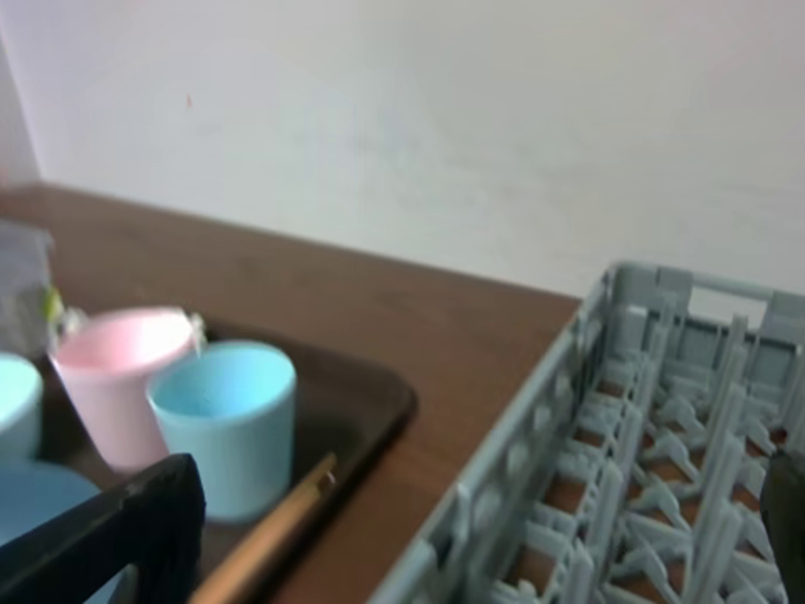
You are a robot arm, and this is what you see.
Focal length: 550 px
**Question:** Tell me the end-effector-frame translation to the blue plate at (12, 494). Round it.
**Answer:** 25 cm left / 14 cm down / 14 cm forward.

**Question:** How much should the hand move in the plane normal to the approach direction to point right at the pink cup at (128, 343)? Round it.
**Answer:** 24 cm left / 10 cm down.

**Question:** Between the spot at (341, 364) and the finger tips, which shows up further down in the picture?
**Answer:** The finger tips.

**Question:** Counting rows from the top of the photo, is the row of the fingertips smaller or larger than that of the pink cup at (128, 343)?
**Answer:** Larger.

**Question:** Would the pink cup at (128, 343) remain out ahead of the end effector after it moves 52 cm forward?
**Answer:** No.

